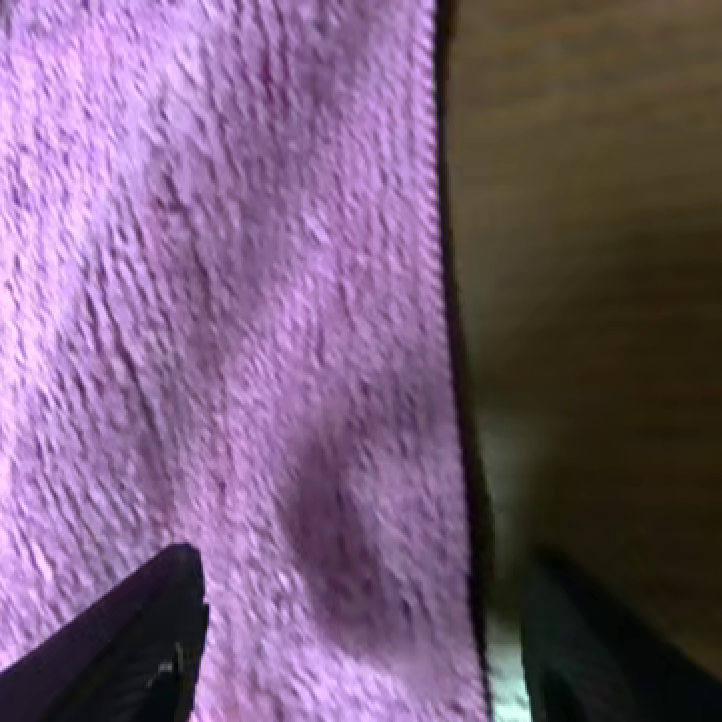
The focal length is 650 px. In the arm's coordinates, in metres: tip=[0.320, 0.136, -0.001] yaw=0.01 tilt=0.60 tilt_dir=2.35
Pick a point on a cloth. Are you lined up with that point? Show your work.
Cloth: at (129, 370)
Spot straight below the gripper: (386, 577)
Gap right in the image ≈ -0.055 m
Gap up in the image ≈ 0.032 m
Image right, in the arm's axes = (cos(yaw), sin(yaw)) = (cos(0.01), sin(0.01)) = (1.000, 0.010)
Image up, in the arm's axes = (-sin(yaw), cos(yaw)) = (-0.010, 1.000)
Move = gap right · image right + gap up · image up = -0.055 · (1.000, 0.010) + 0.032 · (-0.010, 1.000) = (-0.055, 0.031) m
New position = tip + move = (0.320, 0.136) + (-0.055, 0.031) = (0.265, 0.167) m
Distance to move = √((-0.055)² + 0.031²) = 0.063 m
Lined up (within 0.02 m)? 0.063 ≥ 0.02, so no
